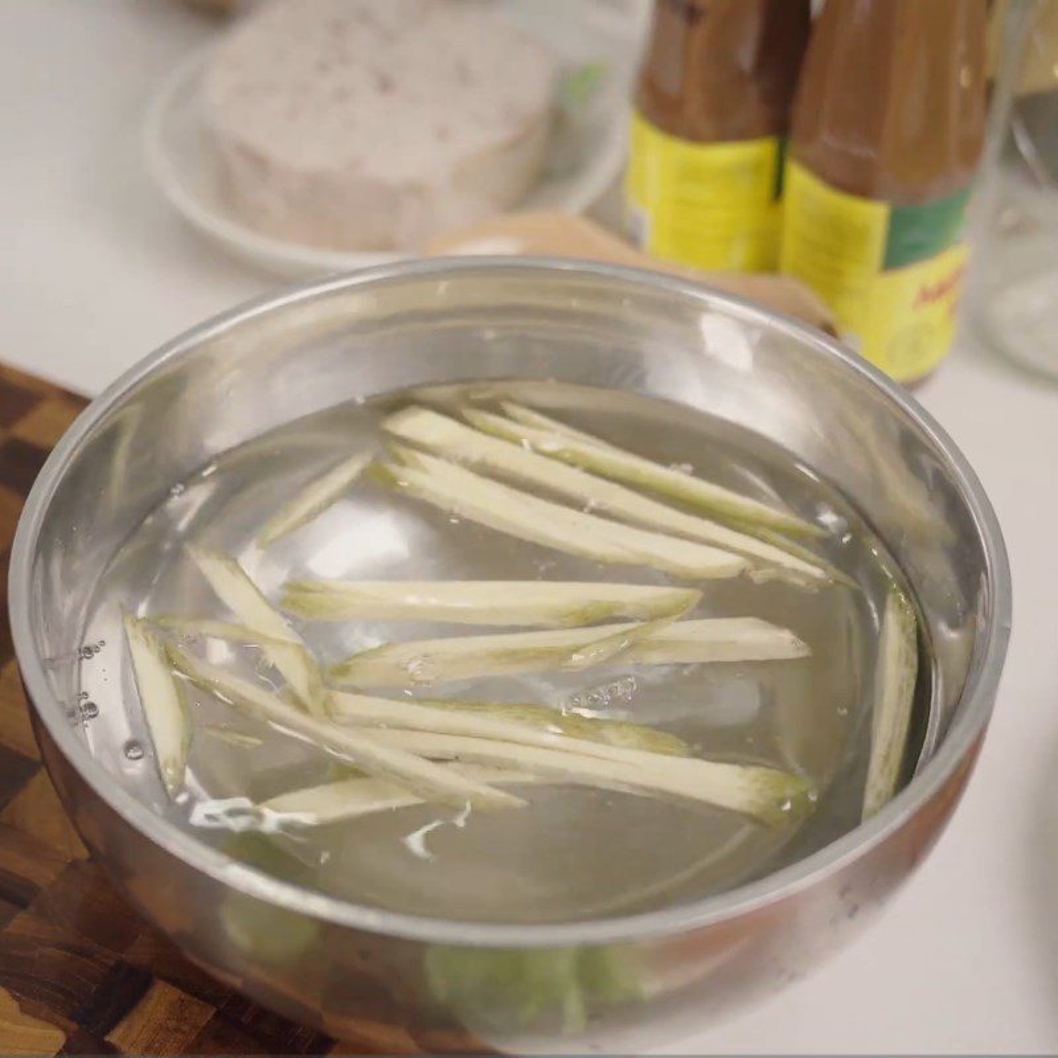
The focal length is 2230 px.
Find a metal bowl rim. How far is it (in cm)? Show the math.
Pixel: (508, 931)
Opposite edges: (8, 606), (1000, 669)
Size in the image = sqrt((1000 - 8)**2 + (669 - 606)**2) = 994 px
True size ~ 22.0 cm
Depth = focal length * true size / size in the image = 2230 * 22.0 / 994 = 49.4 cm
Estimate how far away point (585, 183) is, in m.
0.818
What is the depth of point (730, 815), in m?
0.539
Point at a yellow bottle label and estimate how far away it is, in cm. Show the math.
Pixel: (878, 267)
Opposite edges: (786, 175), (950, 344)
Size in the image = sqrt((950 - 786)**2 + (344 - 175)**2) = 235 px
True size ~ 7.5 cm
Depth = focal length * true size / size in the image = 2230 * 7.5 / 235 = 71.2 cm
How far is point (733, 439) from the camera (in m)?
0.650
